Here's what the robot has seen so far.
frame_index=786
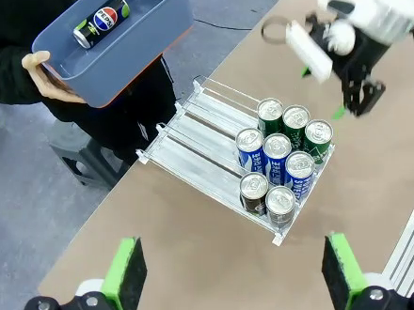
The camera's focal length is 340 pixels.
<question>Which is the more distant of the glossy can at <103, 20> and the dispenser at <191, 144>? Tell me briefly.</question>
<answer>The dispenser, I'd say.</answer>
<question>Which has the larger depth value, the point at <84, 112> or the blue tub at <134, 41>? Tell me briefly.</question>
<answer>The point at <84, 112> is further away.</answer>
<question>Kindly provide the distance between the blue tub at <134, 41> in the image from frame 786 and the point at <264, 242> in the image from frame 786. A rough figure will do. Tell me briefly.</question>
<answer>It comes to 45 centimetres.</answer>
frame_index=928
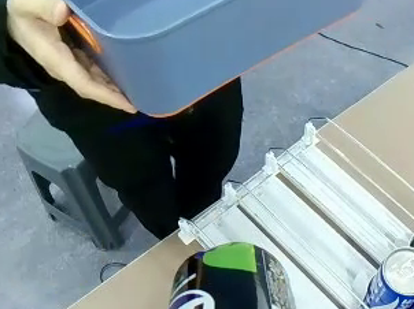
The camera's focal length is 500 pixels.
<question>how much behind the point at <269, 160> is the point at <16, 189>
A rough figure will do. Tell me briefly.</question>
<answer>The point at <16, 189> sits 112 centimetres further back.</answer>
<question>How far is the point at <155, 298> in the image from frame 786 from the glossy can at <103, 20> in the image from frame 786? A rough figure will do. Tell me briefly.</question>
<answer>About 56 centimetres.</answer>
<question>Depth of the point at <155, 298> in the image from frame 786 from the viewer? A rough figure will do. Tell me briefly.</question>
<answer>65 centimetres or so.</answer>
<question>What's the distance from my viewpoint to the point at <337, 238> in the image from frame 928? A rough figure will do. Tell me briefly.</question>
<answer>Depth: 61 centimetres.</answer>
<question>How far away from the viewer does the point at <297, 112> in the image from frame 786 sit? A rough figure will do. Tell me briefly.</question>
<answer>62 centimetres.</answer>
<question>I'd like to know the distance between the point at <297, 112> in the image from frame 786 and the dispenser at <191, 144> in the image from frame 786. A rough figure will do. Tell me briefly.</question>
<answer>Just about 27 centimetres.</answer>
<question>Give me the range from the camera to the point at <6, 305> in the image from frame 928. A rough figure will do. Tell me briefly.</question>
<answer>Around 153 centimetres.</answer>
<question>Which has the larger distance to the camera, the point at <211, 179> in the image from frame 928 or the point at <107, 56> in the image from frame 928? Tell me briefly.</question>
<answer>My answer is the point at <211, 179> in the image from frame 928.</answer>
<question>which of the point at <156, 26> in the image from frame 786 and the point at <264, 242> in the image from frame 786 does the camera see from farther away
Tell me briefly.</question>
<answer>I'd go with the point at <264, 242> in the image from frame 786.</answer>
